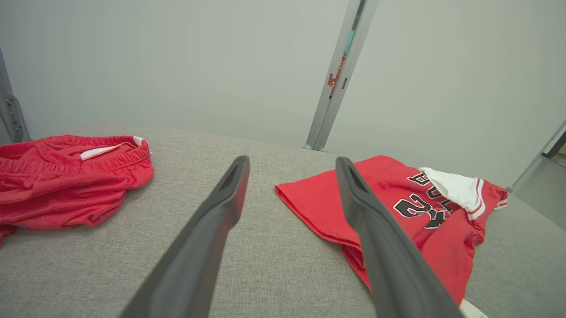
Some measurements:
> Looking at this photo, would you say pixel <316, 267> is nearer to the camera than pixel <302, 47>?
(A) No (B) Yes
B
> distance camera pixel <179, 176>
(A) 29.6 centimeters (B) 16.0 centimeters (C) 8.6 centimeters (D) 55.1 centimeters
A
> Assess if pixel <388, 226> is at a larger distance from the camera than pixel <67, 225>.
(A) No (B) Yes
A
